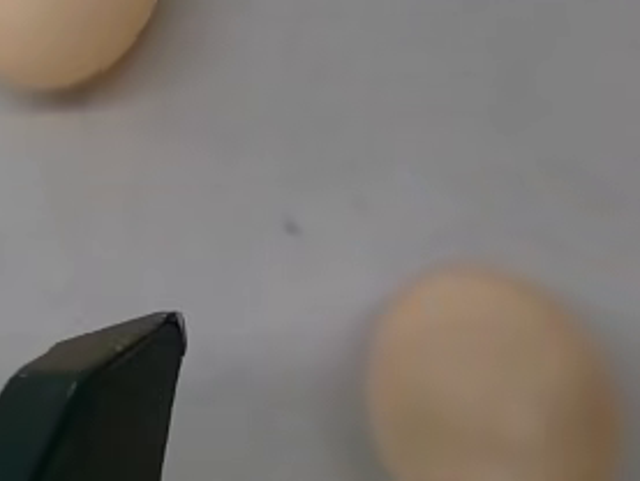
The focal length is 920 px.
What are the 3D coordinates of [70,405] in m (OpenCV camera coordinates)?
(-0.020, 0.013, 0.073)

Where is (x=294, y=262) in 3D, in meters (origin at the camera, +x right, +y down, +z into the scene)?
(-0.005, 0.005, 0.181)

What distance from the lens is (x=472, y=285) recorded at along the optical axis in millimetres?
157

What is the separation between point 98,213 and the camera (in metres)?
0.189

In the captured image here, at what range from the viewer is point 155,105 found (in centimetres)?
19.7

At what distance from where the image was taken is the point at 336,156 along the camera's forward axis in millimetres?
190

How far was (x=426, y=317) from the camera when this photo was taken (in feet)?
0.502

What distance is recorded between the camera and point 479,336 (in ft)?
0.480

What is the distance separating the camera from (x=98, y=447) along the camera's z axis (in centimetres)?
7.6

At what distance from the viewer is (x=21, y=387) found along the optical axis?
0.076 m

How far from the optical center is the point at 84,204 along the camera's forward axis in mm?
190

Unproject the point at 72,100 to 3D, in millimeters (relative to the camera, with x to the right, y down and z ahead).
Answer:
(-52, -29, 198)
